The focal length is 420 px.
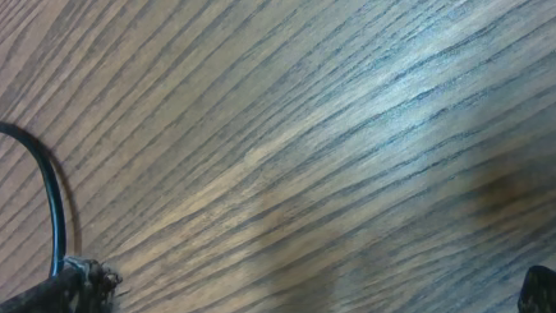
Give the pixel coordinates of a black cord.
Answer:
[50,187]

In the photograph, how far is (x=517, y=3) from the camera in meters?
0.12

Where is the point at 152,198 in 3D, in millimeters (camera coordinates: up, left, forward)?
(-18, 53, 185)

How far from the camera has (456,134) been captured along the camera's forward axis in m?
0.13

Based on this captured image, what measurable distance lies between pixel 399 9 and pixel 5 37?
0.646ft

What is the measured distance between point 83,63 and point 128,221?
0.08 meters

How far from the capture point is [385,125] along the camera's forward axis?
0.14 meters

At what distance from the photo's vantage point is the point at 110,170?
195mm

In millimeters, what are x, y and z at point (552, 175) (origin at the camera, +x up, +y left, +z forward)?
(-6, -84, 119)

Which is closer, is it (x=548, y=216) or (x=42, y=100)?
(x=548, y=216)

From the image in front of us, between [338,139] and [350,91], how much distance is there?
18 millimetres

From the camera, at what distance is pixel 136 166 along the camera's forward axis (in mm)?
188

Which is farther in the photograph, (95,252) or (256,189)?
(95,252)

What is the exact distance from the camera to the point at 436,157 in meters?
0.13

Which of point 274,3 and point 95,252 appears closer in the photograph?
point 274,3

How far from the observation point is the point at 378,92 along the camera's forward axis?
0.14 meters

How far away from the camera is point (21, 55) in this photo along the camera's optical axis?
0.22 metres

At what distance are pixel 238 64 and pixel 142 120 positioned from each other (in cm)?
5.2
